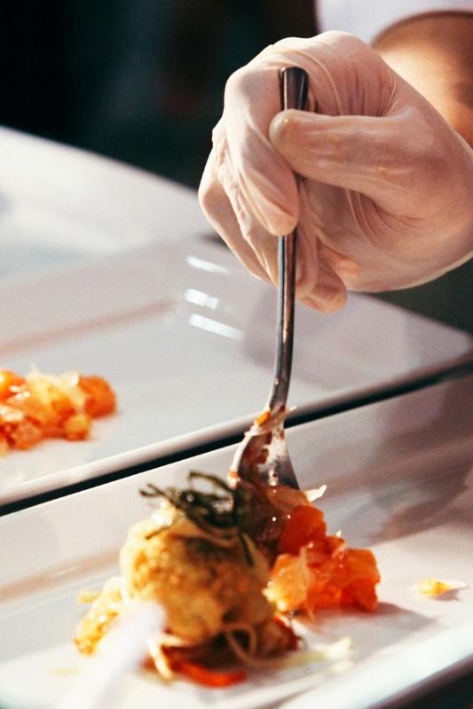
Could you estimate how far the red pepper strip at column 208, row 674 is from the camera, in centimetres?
Estimated at 57.1 cm.

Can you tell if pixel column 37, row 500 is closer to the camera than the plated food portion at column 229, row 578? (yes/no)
No.

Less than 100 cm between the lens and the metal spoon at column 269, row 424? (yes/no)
Yes.

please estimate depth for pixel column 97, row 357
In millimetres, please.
869 mm from the camera.

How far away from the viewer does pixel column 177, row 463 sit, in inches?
Roughly 27.4 in from the viewpoint.

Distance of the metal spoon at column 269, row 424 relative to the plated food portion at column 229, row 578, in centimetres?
I get 9.9 cm.

